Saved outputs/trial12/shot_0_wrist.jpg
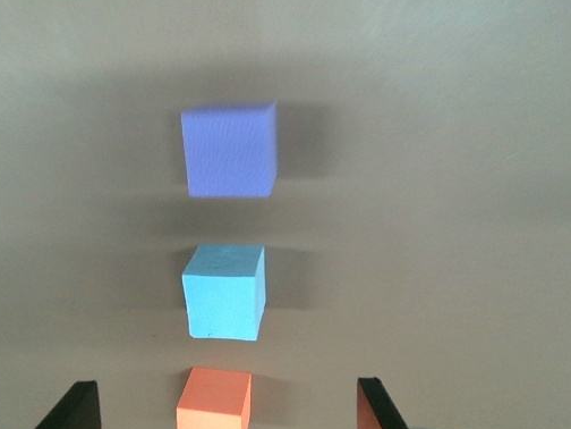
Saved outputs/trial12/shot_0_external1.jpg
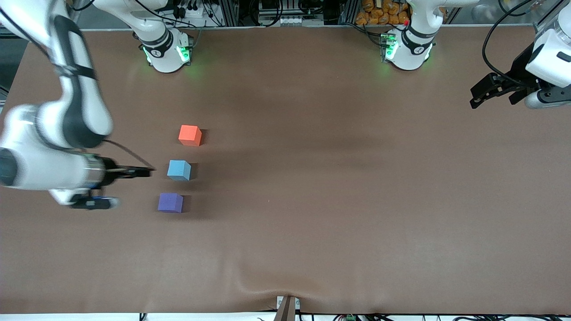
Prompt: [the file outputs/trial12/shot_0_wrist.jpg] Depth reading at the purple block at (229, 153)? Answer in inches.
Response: about 11.8 inches

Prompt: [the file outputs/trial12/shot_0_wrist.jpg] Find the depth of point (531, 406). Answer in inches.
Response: about 17.0 inches

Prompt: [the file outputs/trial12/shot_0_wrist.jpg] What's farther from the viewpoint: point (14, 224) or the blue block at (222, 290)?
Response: point (14, 224)

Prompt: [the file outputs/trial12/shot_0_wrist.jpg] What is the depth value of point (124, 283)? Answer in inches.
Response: about 16.5 inches

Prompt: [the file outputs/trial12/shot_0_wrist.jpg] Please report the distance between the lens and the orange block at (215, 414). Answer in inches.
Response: about 15.4 inches

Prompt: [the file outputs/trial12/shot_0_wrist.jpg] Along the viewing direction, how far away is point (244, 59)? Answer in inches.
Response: about 13.2 inches

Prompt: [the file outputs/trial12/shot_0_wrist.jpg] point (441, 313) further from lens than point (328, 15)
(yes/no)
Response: yes

